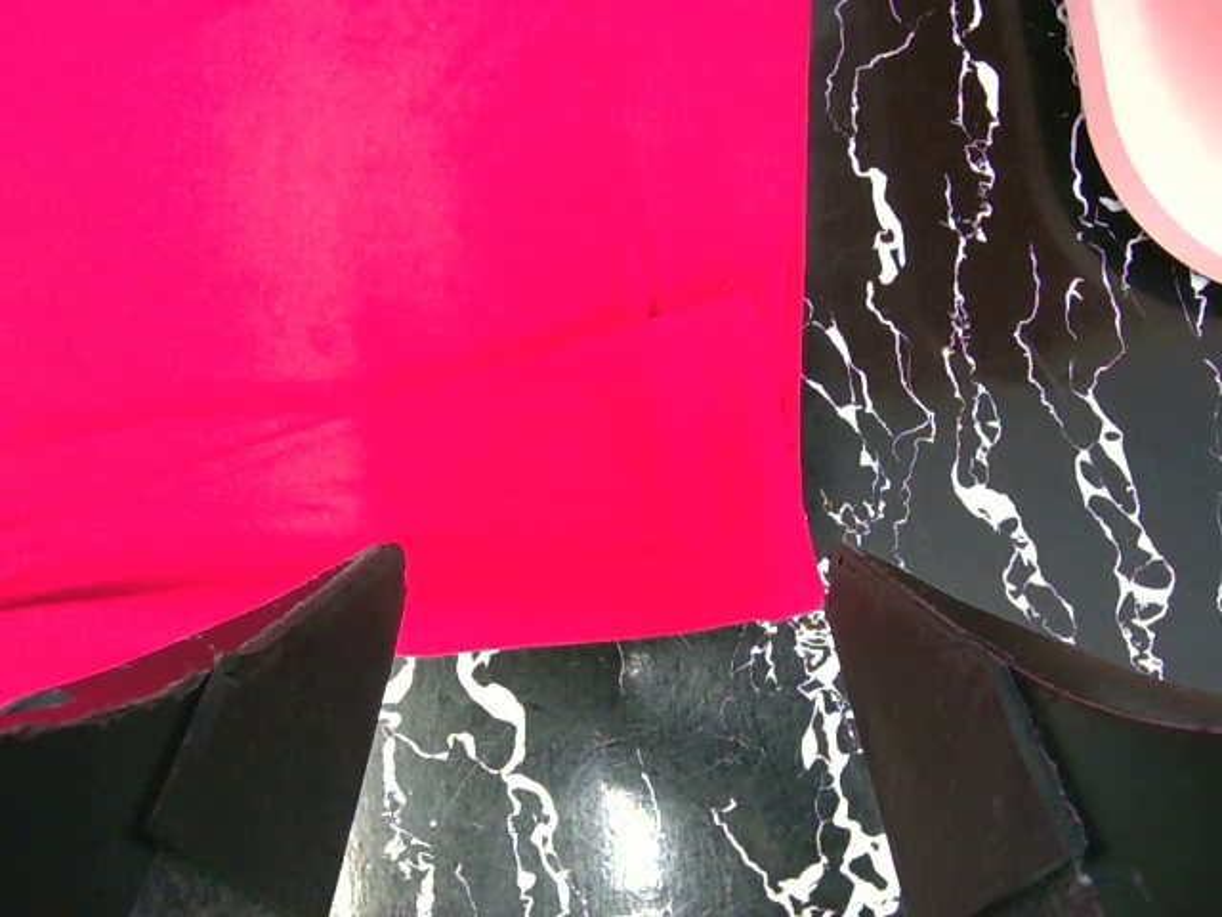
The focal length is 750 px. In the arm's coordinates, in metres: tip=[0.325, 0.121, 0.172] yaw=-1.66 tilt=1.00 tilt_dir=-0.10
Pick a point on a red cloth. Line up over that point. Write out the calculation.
Red cloth: at (346, 258)
Spot straight below the gripper: (609, 565)
Error right in the picture ≈ -0.110 m
Error up in the picture ≈ 0.127 m
Picture right, in the arm's axes = (cos(yaw), sin(yaw)) = (cos(-1.66), sin(-1.66)) = (-0.089, -0.996)
Picture up, in the arm's axes = (-sin(yaw), cos(yaw)) = (0.996, -0.089)
Move = error right · picture right + error up · picture up = -0.110 · (-0.089, -0.996) + 0.127 · (0.996, -0.089) = (0.136, 0.098) m
Goal = tip + move = (0.325, 0.121) + (0.136, 0.098) = (0.461, 0.219) m
Distance to move = √(0.136² + 0.098²) = 0.168 m
Lined up already (within 0.02 m)? 0.168 ≥ 0.02, so no
